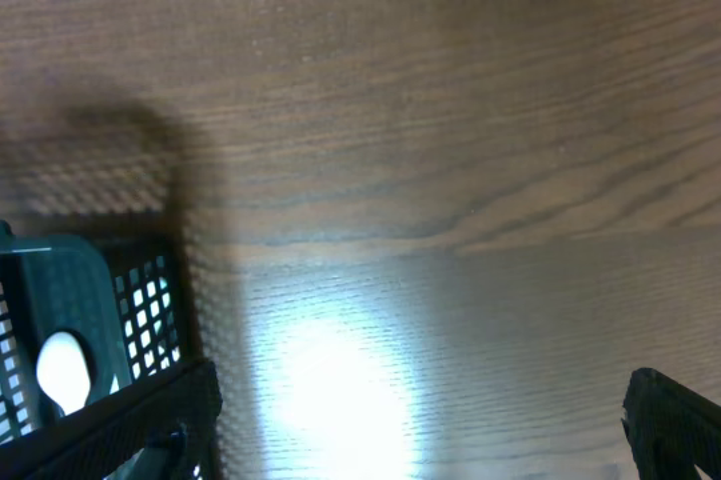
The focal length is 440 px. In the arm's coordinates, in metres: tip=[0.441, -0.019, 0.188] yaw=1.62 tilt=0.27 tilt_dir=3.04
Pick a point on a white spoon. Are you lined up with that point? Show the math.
White spoon: pixel (62, 364)
Going straight down, the gripper lands at: (407, 242)
Offset right in the image ≈ -0.235 m
Offset up in the image ≈ -0.085 m
Image right, in the arm's axes = (cos(yaw), sin(yaw)) = (cos(1.62), sin(1.62)) = (-0.049, 0.999)
Image up, in the arm's axes = (-sin(yaw), cos(yaw)) = (-0.999, -0.049)
Move = offset right × image right + offset up × image up = -0.235 × (-0.049, 0.999) + (-0.085) × (-0.999, -0.049) = (0.096, -0.231) m
Goal = tip + move = (0.441, -0.019) + (0.096, -0.231) = (0.537, -0.250) m
Length of the move = √(0.096² + (-0.231)²) = 0.250 m
Lined up (within 0.02 m)? 0.250 ≥ 0.02, so no
